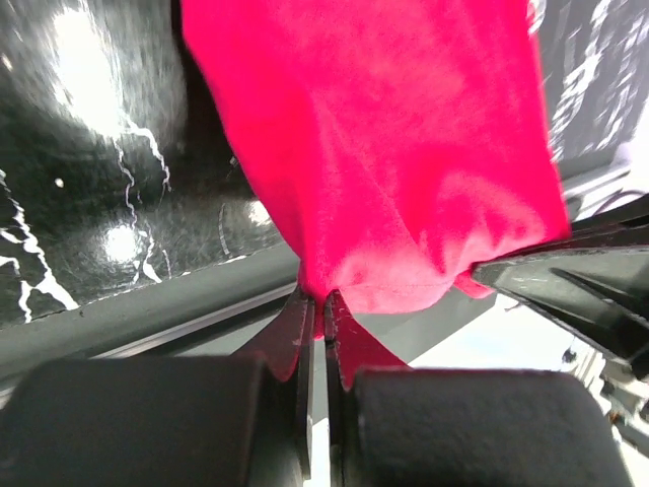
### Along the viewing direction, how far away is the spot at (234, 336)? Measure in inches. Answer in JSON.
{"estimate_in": 8.7}

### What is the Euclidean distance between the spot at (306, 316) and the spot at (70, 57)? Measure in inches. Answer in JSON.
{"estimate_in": 4.5}

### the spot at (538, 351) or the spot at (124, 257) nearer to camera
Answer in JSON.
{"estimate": "spot at (124, 257)"}

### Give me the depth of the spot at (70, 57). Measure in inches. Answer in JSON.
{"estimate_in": 5.0}

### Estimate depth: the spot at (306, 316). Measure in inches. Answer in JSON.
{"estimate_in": 4.5}

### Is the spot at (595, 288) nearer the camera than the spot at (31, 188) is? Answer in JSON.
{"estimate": false}

